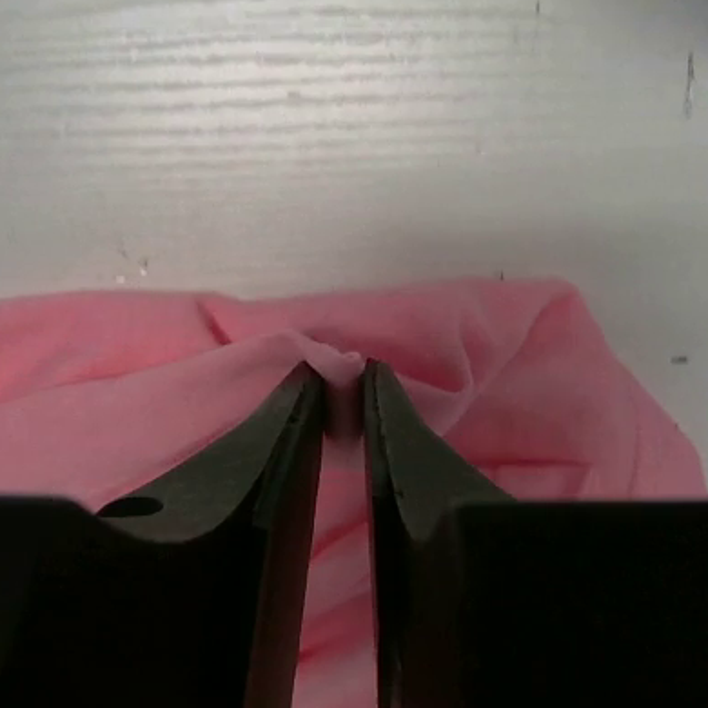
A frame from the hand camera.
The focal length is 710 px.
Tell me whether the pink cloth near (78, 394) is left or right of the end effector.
Left.
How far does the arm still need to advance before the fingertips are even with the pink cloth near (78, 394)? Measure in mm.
Roughly 13 mm.
